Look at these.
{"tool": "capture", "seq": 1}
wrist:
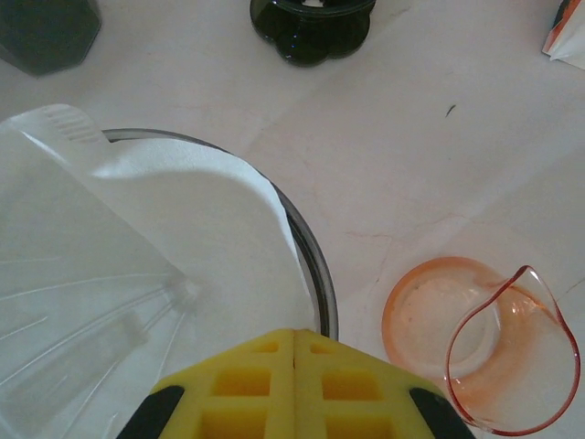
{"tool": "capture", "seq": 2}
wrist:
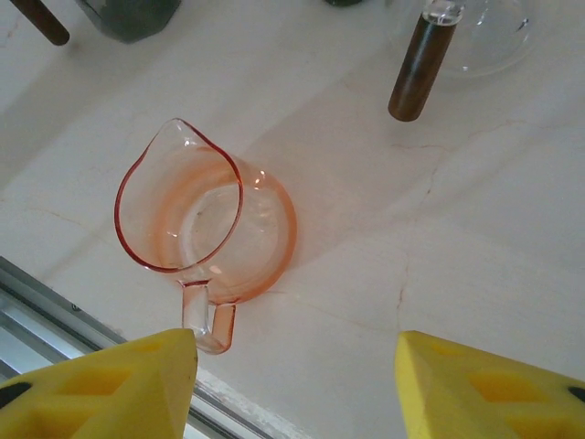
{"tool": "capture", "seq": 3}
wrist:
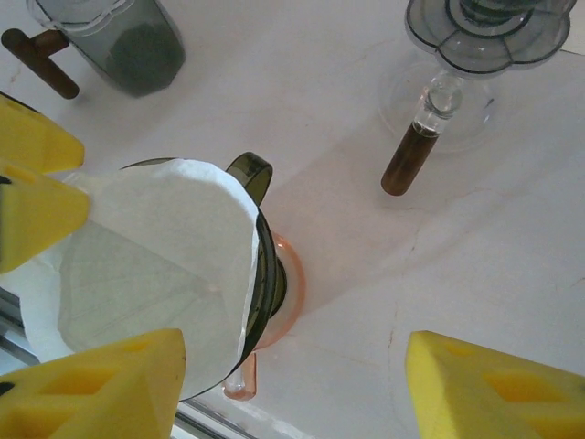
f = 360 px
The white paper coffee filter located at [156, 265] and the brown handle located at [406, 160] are seven inches apart.
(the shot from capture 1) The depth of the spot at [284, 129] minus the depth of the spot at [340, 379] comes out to eight inches.
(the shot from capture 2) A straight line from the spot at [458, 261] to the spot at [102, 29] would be fifteen inches long.
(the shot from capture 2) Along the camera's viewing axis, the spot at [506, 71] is ten inches out.
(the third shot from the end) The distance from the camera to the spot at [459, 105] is eleven inches.
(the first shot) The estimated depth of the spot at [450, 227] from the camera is eleven inches.
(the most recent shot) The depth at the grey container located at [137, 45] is twelve inches.
